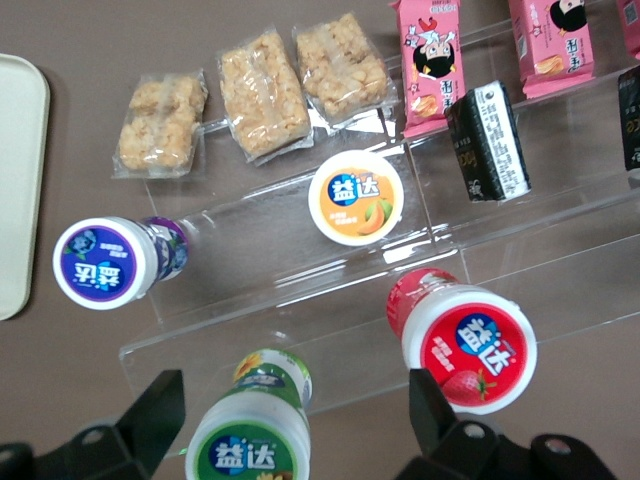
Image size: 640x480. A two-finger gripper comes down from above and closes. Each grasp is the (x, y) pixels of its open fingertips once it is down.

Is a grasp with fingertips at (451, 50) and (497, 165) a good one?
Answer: No

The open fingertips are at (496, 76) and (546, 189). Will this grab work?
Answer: No

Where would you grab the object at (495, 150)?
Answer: [[462, 90], [504, 205]]

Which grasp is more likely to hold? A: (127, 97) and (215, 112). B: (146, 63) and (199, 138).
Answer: A

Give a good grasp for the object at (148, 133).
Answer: [[124, 112], [214, 106]]

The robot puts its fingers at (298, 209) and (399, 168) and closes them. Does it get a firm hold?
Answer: Yes

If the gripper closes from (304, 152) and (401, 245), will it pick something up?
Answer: No

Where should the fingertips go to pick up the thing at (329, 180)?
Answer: [[284, 197], [423, 202]]

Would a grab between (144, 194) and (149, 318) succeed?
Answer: Yes

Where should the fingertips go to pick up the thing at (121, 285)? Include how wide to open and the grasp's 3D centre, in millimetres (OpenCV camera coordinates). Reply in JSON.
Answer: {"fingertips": [[110, 201], [141, 313]], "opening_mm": 76, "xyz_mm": [-131, 12, 252]}

